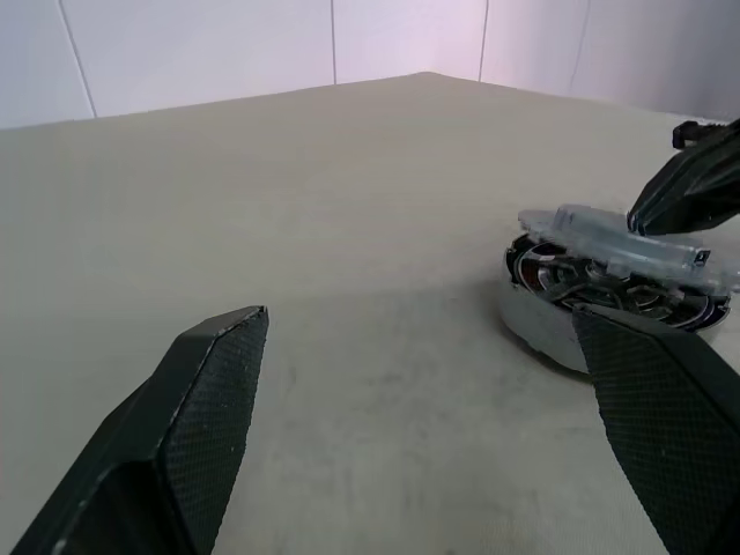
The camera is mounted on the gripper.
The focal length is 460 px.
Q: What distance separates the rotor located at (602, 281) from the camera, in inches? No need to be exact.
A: 7 in.
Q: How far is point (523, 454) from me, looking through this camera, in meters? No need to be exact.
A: 0.16 m.
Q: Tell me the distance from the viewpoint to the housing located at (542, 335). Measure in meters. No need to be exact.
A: 0.19 m.
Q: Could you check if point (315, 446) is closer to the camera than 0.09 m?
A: Nope.
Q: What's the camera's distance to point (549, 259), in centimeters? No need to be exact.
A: 20 cm.
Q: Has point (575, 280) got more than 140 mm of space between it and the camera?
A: Yep.
